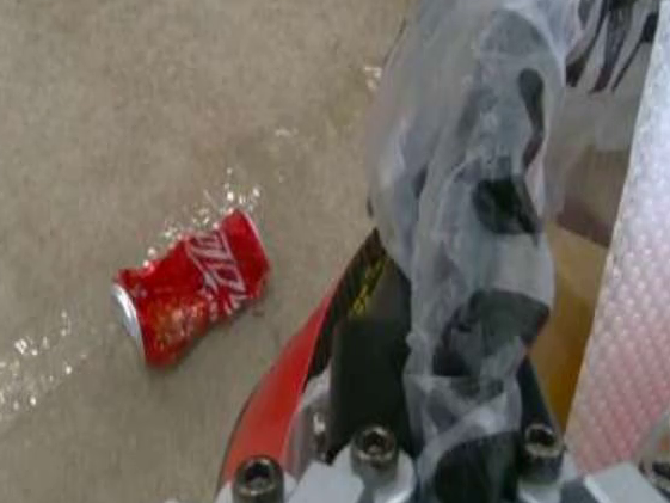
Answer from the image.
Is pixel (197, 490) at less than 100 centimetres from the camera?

Yes

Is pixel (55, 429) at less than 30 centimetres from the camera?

No

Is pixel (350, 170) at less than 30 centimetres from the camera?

No

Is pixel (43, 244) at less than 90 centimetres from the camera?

Yes

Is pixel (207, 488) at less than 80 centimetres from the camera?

Yes

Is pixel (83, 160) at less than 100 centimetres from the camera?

Yes

